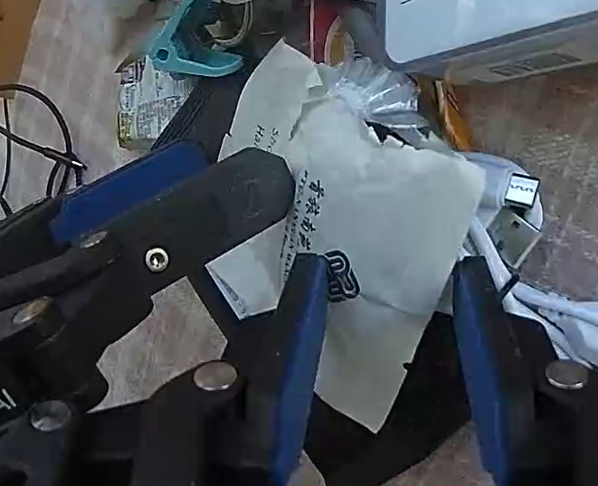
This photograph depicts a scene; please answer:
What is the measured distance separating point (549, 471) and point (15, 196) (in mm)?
418

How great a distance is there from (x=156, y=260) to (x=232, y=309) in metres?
0.056

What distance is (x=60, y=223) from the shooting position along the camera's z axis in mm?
168

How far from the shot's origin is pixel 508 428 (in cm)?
7.5

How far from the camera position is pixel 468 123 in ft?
0.472

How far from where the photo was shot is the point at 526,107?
0.132 metres

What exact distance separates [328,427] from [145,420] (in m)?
0.087

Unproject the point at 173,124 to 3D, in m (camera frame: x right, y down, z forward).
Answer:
(-0.046, -0.041, 0.196)

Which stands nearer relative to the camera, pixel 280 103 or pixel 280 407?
pixel 280 407

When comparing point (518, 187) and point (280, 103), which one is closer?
point (518, 187)

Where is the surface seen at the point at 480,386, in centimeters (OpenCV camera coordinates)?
(2.9, 2.5, 8.7)

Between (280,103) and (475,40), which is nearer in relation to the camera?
(475,40)

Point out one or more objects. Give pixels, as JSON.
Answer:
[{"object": "white cable", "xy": [593, 328]}]

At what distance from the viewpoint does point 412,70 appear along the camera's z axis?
0.372 ft

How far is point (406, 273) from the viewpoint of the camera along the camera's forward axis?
0.113 metres

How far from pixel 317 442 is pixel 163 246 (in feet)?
0.255

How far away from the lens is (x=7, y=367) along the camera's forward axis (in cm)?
8.2

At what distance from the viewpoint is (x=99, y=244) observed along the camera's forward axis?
0.107m
